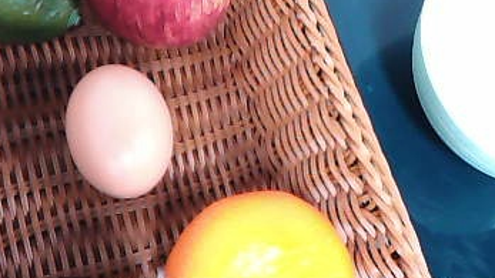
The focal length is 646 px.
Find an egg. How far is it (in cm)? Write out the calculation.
Location: (117, 130)
Endpoints: (103, 65), (136, 197)
Apparent size = sqrt((136 - 103)^2 + (197 - 65)^2) = 136 px
Actual size ≈ 5.9 cm
Depth = focal length * actual size / apparent size = 646 * 5.9 / 136 = 28.0 cm
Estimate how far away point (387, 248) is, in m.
0.278
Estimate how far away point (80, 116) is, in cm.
27.0
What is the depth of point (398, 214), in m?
0.277
